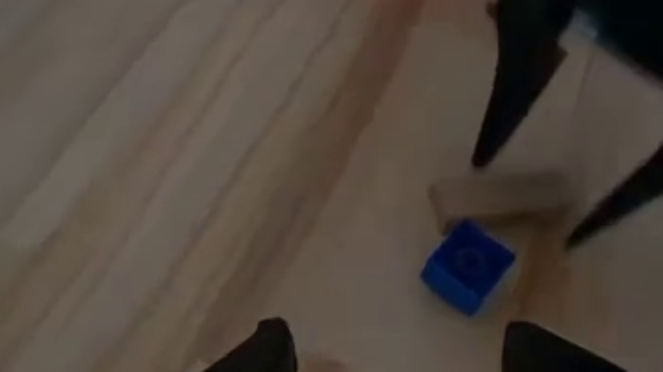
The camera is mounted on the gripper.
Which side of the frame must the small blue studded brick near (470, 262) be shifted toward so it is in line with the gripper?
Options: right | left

left

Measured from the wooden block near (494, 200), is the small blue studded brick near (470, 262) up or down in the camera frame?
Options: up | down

down

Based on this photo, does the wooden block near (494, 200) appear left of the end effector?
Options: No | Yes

No

